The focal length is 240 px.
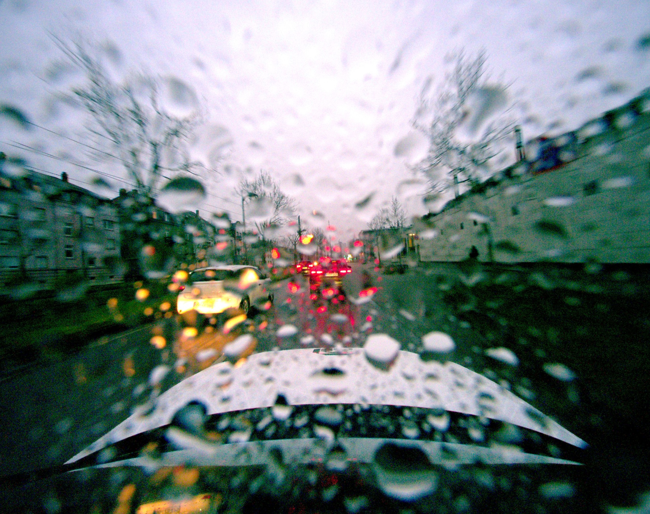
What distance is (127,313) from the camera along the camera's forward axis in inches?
291

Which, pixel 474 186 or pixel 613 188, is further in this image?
pixel 613 188

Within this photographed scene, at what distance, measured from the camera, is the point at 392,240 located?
4427 cm

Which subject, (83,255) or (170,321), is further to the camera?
(83,255)

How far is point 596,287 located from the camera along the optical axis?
7.05 meters

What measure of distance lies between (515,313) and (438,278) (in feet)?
28.4

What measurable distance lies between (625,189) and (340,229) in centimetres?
1126

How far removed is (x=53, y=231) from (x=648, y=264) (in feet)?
179

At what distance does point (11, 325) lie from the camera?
22.3 feet

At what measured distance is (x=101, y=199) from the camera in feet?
132

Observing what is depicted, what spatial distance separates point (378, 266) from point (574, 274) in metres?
22.1

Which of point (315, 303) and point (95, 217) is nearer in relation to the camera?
point (315, 303)

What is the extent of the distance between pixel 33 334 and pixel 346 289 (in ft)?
26.9

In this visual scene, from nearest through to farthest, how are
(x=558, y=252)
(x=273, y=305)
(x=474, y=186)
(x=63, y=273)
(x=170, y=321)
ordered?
1. (x=474, y=186)
2. (x=170, y=321)
3. (x=273, y=305)
4. (x=558, y=252)
5. (x=63, y=273)

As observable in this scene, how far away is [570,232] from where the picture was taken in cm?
1194

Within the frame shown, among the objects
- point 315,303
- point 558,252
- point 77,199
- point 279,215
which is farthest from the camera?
point 77,199

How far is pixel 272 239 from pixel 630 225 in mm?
57134

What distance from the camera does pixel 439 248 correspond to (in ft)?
95.2

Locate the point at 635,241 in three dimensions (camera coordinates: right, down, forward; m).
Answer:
(11.71, -0.52, 9.31)

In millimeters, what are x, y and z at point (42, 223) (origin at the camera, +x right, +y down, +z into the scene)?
(-37266, -4097, 31551)

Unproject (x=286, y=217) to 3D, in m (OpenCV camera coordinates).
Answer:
(-3.94, -3.39, 22.12)

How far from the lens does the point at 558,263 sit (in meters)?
12.7

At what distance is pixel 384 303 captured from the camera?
789 cm
